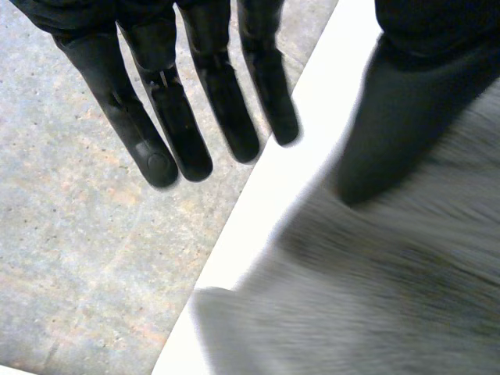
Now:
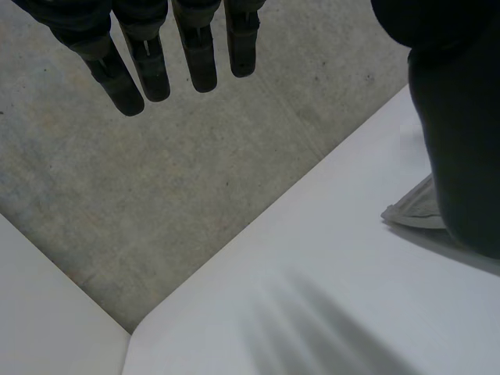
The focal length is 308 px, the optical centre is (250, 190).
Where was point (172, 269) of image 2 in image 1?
[163, 294]
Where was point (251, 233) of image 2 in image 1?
[248, 202]
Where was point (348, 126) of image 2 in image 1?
[319, 13]
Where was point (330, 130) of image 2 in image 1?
[299, 26]
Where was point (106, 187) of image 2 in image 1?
[16, 220]
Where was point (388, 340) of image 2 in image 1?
out of view
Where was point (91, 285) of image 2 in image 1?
[58, 362]
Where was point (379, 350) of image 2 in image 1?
out of view
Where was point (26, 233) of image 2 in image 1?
out of view
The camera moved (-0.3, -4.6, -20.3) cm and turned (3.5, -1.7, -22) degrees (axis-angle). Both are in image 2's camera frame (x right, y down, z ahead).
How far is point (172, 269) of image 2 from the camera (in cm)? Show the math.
In image 1: (163, 294)
Lens distortion: small
Corrected for the turn = (163, 294) rotated by (-3.5, 1.7, 22) degrees = (135, 275)
Parallax in x = 135 - 172 = -37 px
Pixels from centre = 135 - 250 = -115 px
Depth = (focal length * move right - pixels from centre * move ahead) / parallax = (308 * (-0.3) - (-115) * (-20.3)) / (-37) = (-92.4 - 2334.5) / (-37) = -2426.9 / (-37) = 65.6 cm
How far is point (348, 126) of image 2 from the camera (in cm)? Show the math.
In image 1: (319, 13)
Lens distortion: small
Corrected for the turn = (319, 13) rotated by (-3.5, 1.7, 22) degrees = (383, 74)
Parallax in y = 74 - 126 = -52 px
Pixels from centre = 74 - 190 = -116 px
Depth = (focal length * move down - pixels from centre * move ahead) / parallax = (308 * (-4.6) - (-116) * (-20.3)) / (-52) = (-1416.8 - 2354.8) / (-52) = -3771.6 / (-52) = 72.5 cm
